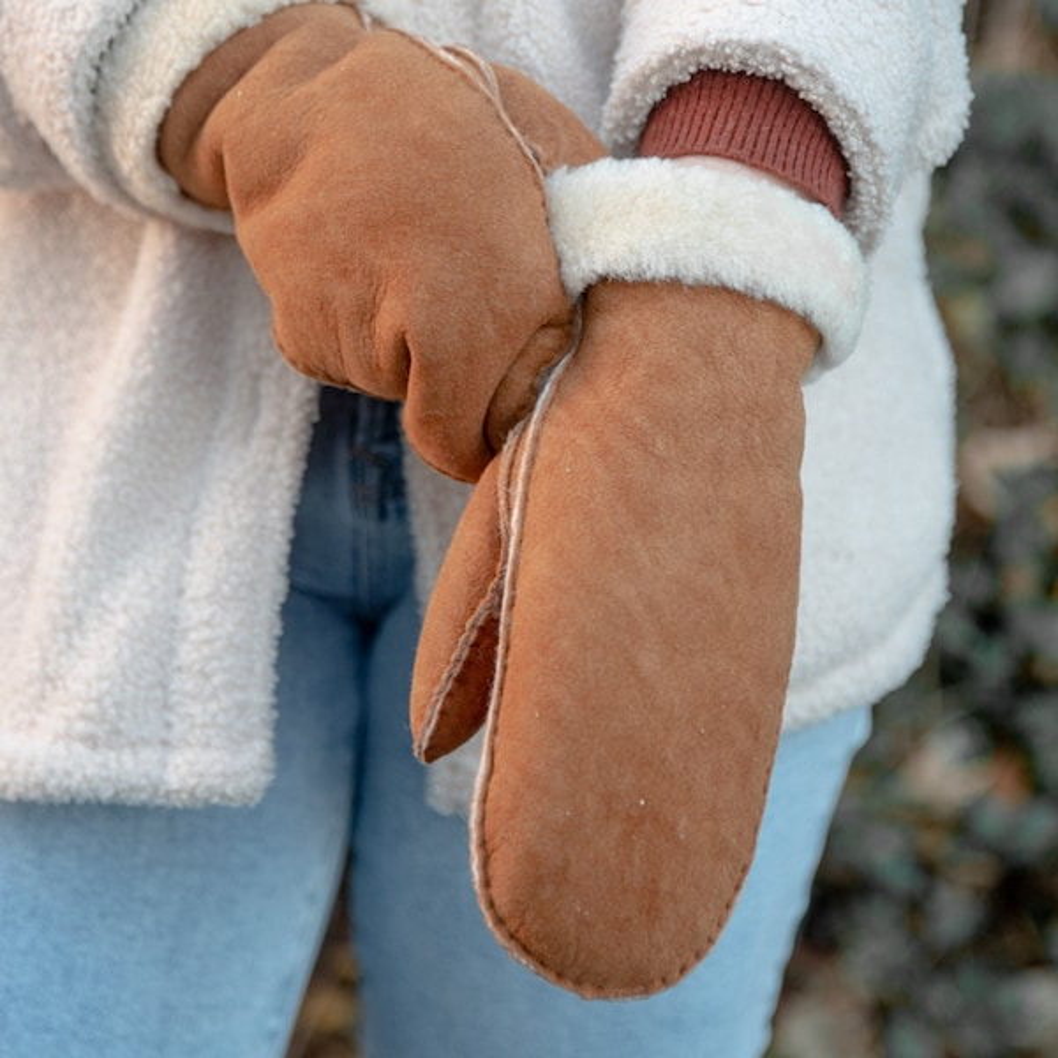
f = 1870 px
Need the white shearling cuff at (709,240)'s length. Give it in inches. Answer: I make the white shearling cuff at (709,240) about 4.4 inches.
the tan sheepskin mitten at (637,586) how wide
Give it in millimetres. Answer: I'd say 110 millimetres.
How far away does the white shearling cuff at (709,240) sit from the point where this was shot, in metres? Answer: Its depth is about 0.622 metres.
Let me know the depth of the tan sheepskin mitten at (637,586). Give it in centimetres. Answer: 58.8 centimetres from the camera.
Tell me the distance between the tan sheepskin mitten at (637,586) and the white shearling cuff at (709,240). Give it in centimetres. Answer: It comes to 12.2 centimetres.
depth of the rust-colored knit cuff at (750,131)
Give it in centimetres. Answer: Depth: 65.0 centimetres.
